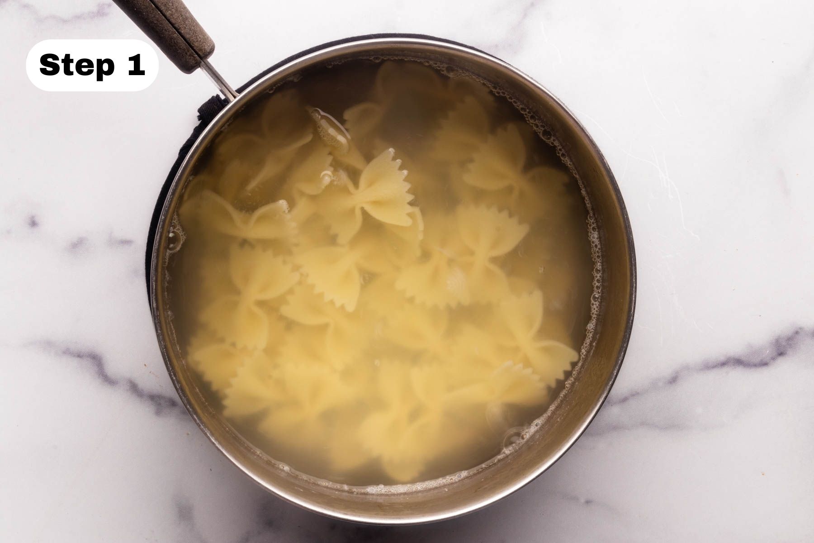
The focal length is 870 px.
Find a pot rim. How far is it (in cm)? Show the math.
Location: (246, 99)
Opposite edges: (270, 71), (494, 498)
Apparent span = √((494 - 270)² + (498 - 71)²) = 482 px
Real span ≈ 20.3 cm
Distance = focal length × real span / apparent span = 870 × 20.3 / 482 = 36.6 cm
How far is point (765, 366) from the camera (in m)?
0.46
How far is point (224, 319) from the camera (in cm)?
40.4
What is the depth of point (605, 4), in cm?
44.4
